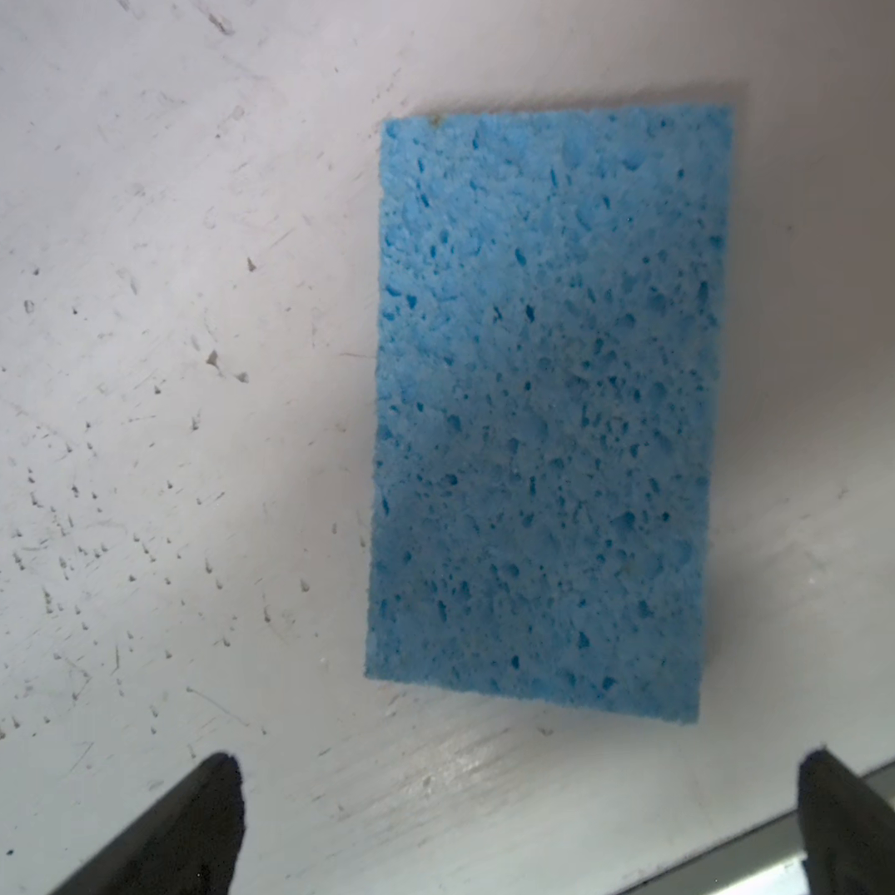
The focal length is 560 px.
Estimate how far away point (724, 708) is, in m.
0.128
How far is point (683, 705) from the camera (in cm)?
11.6
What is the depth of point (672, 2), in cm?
12.4
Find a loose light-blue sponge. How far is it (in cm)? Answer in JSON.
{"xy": [547, 410], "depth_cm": 11.9}
